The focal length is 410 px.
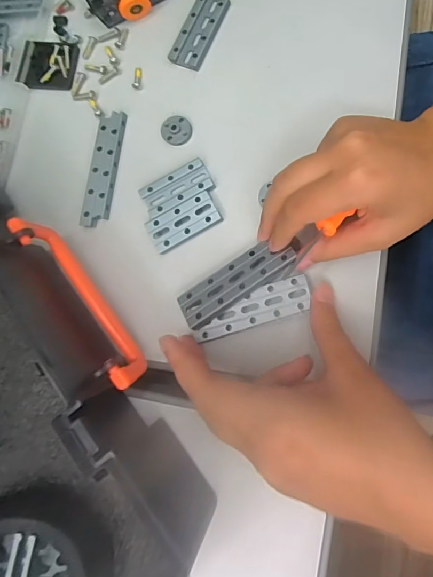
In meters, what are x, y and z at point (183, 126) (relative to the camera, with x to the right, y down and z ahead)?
(-0.021, -0.123, 0.298)

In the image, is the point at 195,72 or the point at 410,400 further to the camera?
the point at 410,400

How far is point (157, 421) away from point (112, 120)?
0.207 metres

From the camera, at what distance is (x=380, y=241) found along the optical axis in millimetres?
232

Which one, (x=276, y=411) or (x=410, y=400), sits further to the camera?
(x=410, y=400)

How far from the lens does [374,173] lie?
0.195 metres

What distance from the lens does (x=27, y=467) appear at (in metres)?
0.247

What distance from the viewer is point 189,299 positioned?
287 mm

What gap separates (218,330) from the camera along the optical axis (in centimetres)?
28.5

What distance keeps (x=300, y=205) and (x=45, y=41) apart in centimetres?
25.4

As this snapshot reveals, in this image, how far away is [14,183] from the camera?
329 millimetres

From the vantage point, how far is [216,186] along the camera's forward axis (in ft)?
0.968

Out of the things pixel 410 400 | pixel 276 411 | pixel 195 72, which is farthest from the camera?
pixel 410 400

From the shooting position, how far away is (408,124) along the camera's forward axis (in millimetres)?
221

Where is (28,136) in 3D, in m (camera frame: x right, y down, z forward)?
(-0.132, -0.120, 0.331)

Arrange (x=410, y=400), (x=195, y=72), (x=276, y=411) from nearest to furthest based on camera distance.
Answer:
(x=276, y=411), (x=195, y=72), (x=410, y=400)

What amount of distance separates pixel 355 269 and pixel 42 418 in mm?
186

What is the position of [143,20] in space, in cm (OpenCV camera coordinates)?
(-5.6, -21.7, 31.2)

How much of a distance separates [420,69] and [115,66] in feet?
1.068

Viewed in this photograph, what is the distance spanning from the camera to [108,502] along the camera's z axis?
238 millimetres

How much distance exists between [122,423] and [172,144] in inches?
7.20

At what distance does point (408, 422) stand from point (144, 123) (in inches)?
10.35
